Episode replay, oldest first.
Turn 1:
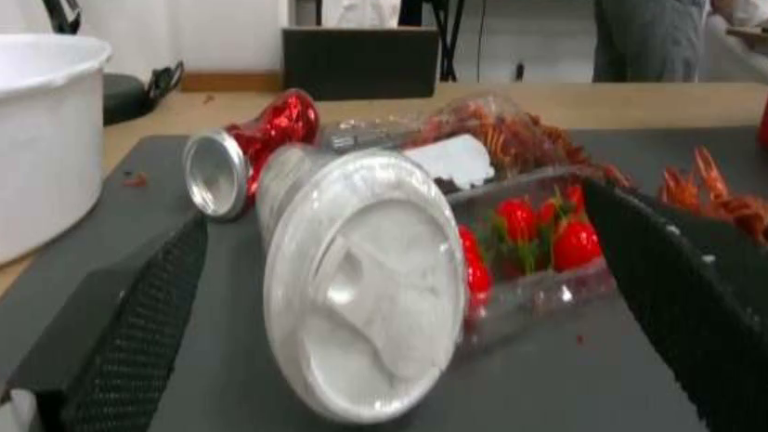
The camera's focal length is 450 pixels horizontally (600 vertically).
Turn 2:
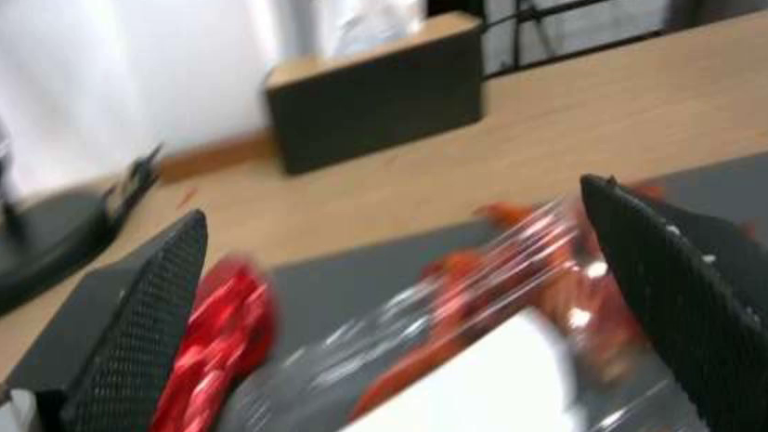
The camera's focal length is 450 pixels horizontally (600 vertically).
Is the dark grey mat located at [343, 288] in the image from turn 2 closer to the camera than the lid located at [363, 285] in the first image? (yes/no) no
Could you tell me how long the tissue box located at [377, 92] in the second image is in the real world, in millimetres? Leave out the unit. 239
